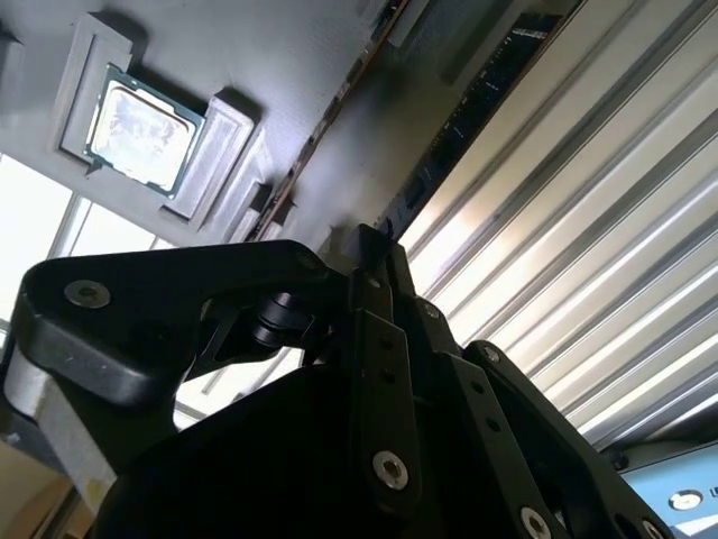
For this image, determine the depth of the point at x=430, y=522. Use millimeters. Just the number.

62

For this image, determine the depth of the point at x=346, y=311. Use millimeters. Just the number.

103

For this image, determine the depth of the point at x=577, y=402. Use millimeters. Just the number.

256

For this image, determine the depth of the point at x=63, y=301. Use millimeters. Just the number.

68

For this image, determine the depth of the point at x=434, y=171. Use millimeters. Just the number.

141

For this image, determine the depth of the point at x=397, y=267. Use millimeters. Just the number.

136

